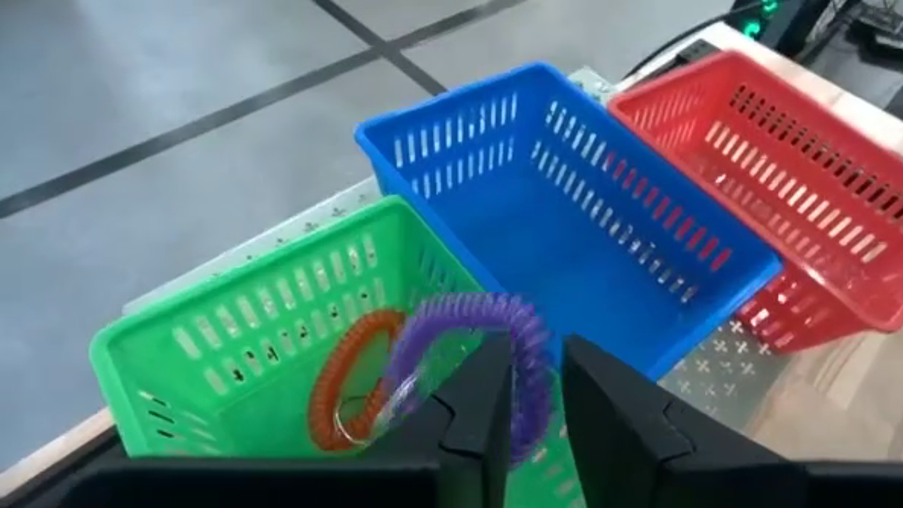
I can touch the green basket at (207, 364) with my fingertips by moving 11.2 cm to the left, 3.5 cm down and 5.9 cm forward.
Measured from the fingertips, the orange coil is 11.9 cm away.
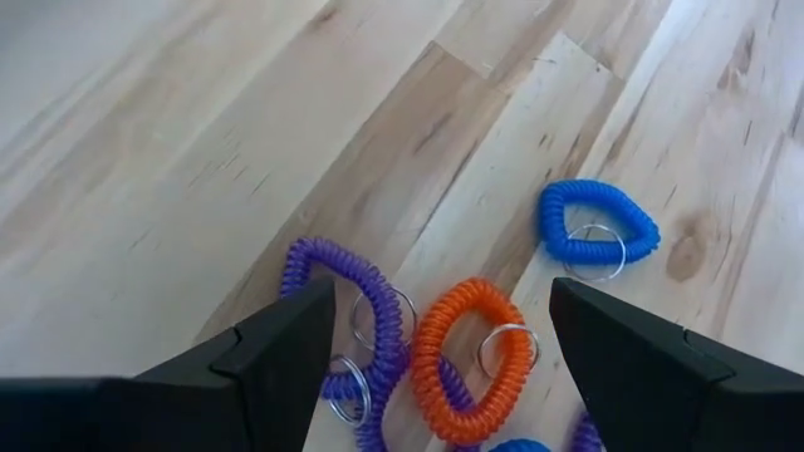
I can touch the orange coil at (467, 427) with my fingertips by moving 1.0 cm to the right, 5.1 cm down and 0.6 cm forward.
Measured from the fingertips, the purple coil at (310, 250) is 5.6 cm away.
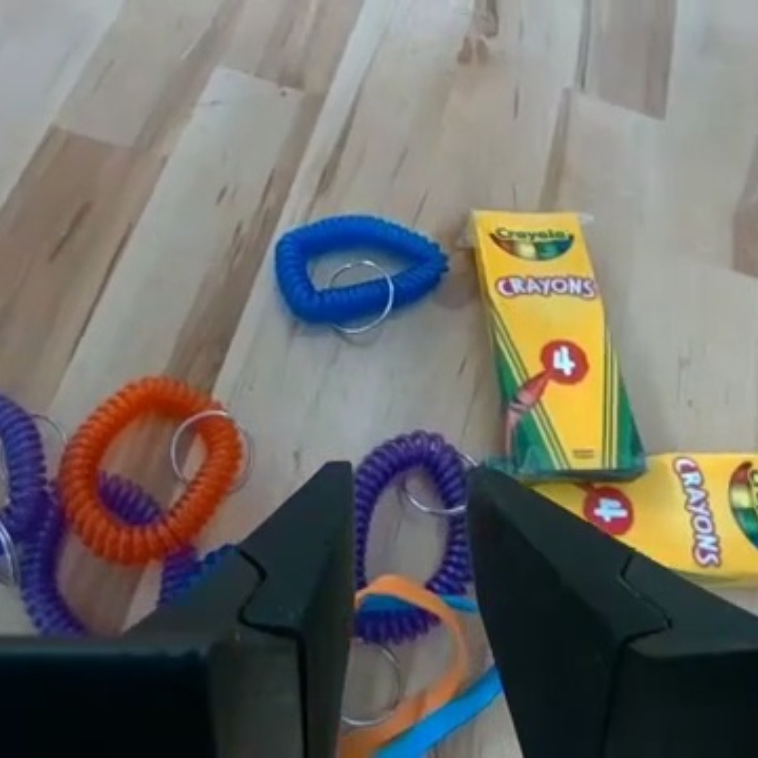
I can touch the orange coil at (127, 544) with my fingertips by moving 6.5 cm to the left, 4.1 cm down and 5.1 cm forward.
Measured from the fingertips, the purple coil at (413, 451) is 9.4 cm away.
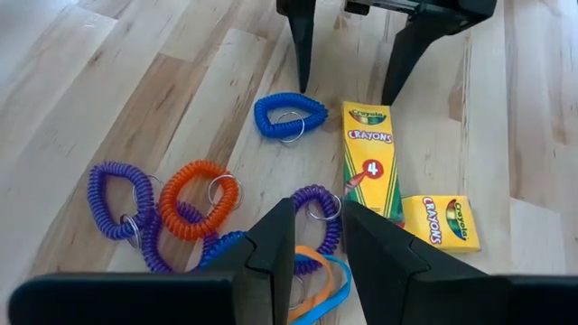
I can touch the yellow crayon box at (440, 222) with my fingertips by moving 9.4 cm to the right, 5.3 cm down and 8.2 cm forward.
Measured from the fingertips, the blue coil at (284, 99) is 14.0 cm away.
